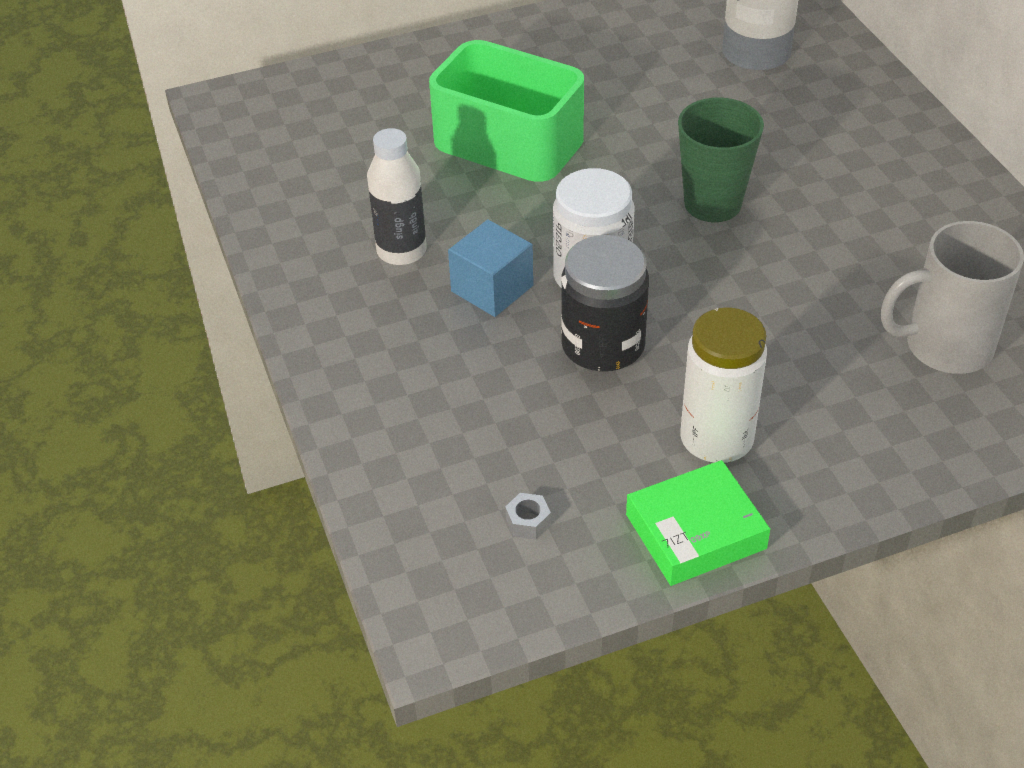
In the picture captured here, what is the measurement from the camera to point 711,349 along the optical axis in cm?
112.5

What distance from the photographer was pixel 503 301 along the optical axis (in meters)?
1.337

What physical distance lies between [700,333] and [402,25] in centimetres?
90.7

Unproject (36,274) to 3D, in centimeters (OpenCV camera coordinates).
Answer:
(-91.1, -21.0, 278.5)

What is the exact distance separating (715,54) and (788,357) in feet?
1.534

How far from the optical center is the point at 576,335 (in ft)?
4.144

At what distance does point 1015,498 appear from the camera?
1.191 meters

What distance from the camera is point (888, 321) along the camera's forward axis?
125.8cm

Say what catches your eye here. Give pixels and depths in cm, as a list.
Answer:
- cube [491,267]: 130.6 cm
- jar [604,303]: 122.5 cm

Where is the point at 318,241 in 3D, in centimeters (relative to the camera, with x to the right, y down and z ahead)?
(-18.9, -13.9, 141.8)

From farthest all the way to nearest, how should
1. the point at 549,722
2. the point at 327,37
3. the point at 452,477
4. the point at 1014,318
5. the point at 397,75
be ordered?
the point at 549,722 > the point at 327,37 > the point at 397,75 > the point at 1014,318 > the point at 452,477

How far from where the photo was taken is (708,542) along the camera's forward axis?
1126 millimetres

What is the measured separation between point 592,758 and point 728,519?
1.017 meters

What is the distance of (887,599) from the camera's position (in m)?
2.014

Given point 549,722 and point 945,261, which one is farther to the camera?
point 549,722

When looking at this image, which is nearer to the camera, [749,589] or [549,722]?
[749,589]

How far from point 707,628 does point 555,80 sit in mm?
1021

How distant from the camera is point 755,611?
7.297 ft
